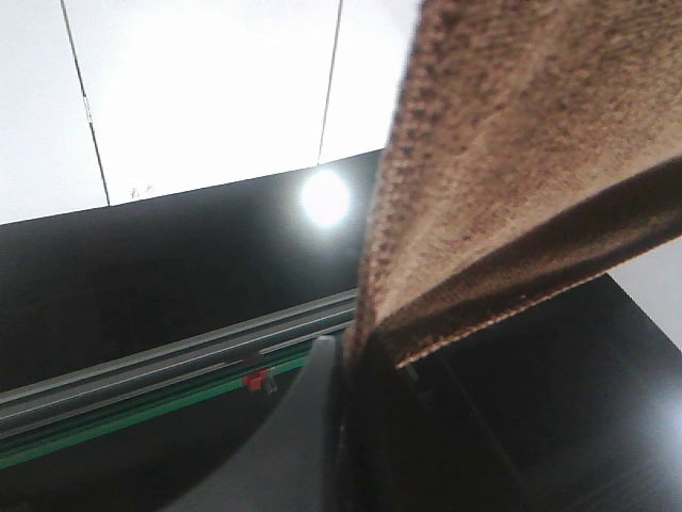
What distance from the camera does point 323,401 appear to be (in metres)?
0.09

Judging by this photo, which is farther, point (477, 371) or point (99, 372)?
point (477, 371)

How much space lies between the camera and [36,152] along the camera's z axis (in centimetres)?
65.9

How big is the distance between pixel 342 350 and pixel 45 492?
76.34 inches

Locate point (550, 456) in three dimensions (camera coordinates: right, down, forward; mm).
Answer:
(888, 927, 2286)

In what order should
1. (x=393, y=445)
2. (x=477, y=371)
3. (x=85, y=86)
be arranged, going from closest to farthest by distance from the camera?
1. (x=393, y=445)
2. (x=85, y=86)
3. (x=477, y=371)

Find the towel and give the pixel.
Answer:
(512, 160)

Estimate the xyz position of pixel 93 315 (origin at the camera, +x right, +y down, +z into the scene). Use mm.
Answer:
(-872, 273, 1890)

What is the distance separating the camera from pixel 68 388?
2.688 ft

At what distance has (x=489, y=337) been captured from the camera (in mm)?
2533

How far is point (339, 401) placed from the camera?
0.09m

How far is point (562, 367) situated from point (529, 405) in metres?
0.24

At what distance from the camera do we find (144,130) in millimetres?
699

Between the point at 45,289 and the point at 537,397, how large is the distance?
2046 mm

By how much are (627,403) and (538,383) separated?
0.38m

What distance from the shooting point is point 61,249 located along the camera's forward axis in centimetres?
194.5

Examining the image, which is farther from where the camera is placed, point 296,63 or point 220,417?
point 220,417

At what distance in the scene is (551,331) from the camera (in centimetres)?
250.9
